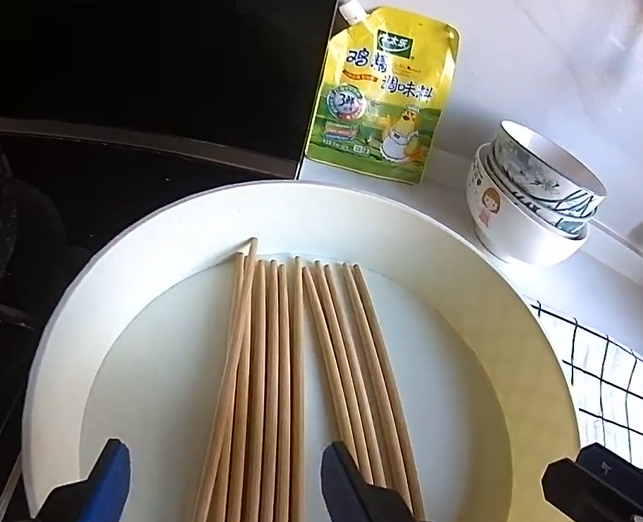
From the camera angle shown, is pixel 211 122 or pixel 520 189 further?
pixel 211 122

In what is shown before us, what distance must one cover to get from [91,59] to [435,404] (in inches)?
15.86

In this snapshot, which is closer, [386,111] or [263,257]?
[263,257]

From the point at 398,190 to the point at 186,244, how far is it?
10.21 inches

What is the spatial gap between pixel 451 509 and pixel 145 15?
42.2 cm

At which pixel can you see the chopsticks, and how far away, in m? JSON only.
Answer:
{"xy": [262, 453], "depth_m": 0.201}

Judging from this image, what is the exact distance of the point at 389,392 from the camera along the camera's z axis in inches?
9.77

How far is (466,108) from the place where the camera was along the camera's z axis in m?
0.416

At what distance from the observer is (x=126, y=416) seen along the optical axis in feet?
0.643

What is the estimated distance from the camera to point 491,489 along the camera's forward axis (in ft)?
0.742

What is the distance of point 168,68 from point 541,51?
35.8cm

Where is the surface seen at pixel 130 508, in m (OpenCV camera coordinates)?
(-0.088, 0.117, 0.165)

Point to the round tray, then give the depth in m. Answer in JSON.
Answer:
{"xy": [544, 361], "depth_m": 0.242}

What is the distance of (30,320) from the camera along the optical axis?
185 millimetres

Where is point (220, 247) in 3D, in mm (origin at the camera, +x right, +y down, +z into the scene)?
(-63, -9, 269)

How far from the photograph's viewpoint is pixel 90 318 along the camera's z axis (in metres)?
0.191

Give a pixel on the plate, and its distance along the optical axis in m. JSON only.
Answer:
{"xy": [58, 361], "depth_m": 0.162}

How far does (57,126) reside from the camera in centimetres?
38.2

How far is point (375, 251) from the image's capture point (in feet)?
0.978
